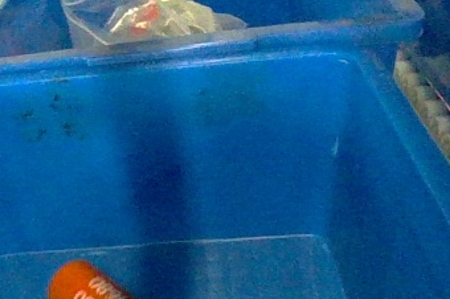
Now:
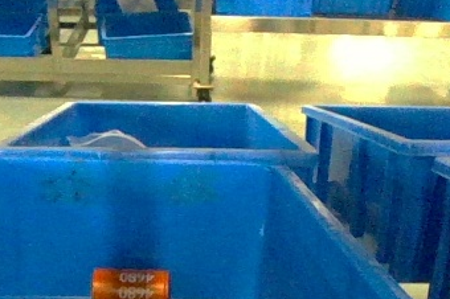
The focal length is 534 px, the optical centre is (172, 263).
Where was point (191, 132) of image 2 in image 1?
out of view
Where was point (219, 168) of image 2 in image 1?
[267, 65]
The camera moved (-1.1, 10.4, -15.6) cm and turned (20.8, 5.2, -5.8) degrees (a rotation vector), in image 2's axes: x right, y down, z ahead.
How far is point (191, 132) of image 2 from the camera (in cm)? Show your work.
Same point in image 1: out of view, so can't triangulate
Estimated depth ≈ 97.2 cm
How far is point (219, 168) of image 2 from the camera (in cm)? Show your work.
Same point in image 1: (267, 65)
Lens distortion: small
Corrected for the turn = (267, 65) rotated by (-20.8, -5.2, 5.8) degrees = (222, 275)
Disparity in y = 275 − 168 = 107 px
Pixels from centre = 275 − 263 = 12 px
Depth = (focal length × move down − pixels from centre × move ahead) ÷ disparity = (534 × 10.4 − 12 × (-15.6)) ÷ 107 = (5553.6 − (-187.2)) ÷ 107 = 5740.8 ÷ 107 = 53.7 cm
